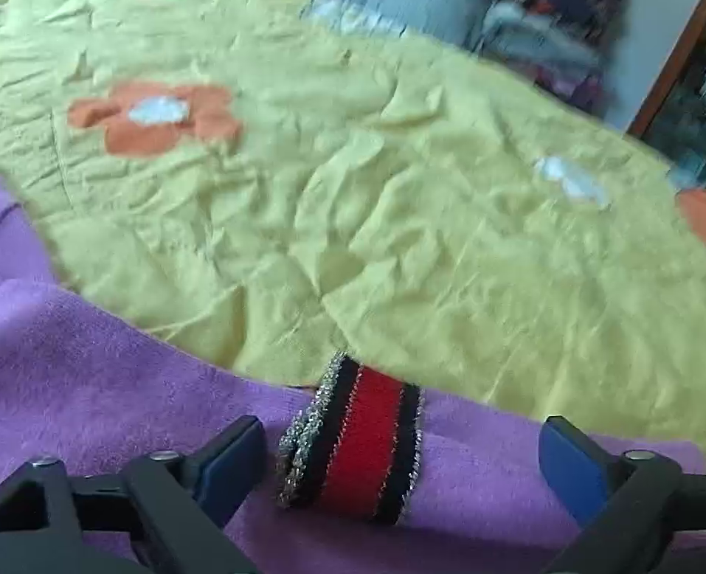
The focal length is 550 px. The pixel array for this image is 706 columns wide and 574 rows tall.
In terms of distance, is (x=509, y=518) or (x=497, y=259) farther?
(x=497, y=259)

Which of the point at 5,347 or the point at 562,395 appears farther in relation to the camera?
the point at 562,395

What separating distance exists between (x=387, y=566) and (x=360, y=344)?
8.3 centimetres

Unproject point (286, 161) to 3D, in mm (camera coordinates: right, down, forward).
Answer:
(-34, -64, 276)

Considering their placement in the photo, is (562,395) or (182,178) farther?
(182,178)

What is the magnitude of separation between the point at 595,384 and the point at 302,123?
21.5 centimetres

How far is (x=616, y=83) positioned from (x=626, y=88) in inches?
1.93

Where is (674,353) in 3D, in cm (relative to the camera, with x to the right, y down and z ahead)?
(16.1, 3.3, 24.3)

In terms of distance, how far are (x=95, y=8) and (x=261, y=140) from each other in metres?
0.26

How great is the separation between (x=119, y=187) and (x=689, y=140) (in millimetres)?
3864

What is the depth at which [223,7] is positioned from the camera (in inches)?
17.99

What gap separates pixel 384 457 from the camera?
140 mm

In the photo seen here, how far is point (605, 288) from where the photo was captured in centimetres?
27.0

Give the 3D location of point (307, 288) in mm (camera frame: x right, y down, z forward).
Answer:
(-17, 0, 213)

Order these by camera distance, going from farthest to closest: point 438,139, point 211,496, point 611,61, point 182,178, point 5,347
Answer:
point 611,61, point 438,139, point 182,178, point 5,347, point 211,496

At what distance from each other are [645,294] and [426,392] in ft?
0.57

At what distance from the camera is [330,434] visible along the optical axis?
0.14 metres

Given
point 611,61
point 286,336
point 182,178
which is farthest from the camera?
point 611,61

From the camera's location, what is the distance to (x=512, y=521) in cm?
13.6

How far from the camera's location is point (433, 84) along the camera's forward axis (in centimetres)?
42.5

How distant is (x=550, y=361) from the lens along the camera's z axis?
216 millimetres

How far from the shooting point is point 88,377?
0.14m

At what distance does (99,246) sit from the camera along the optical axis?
0.648 ft
